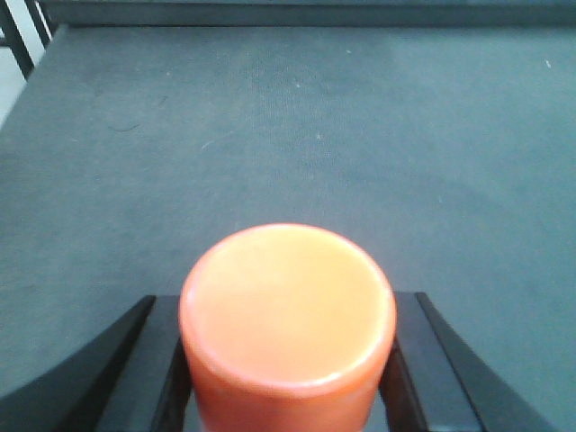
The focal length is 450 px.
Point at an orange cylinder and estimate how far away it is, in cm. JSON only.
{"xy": [289, 310], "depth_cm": 9.6}
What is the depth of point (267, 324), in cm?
9.3
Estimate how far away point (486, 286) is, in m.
0.444
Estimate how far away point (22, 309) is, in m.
0.432
